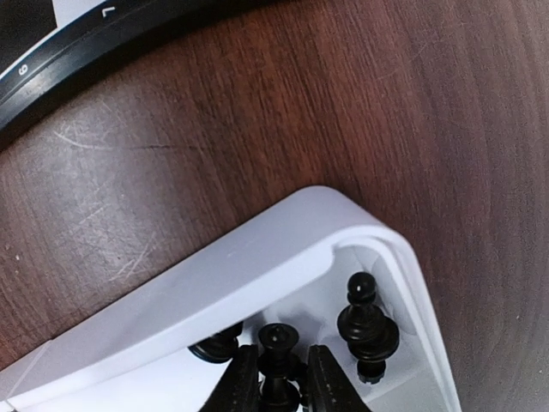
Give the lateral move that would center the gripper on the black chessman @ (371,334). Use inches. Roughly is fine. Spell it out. right one inch
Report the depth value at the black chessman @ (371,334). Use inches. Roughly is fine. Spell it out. three inches
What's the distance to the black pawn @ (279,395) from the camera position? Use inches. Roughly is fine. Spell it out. three inches
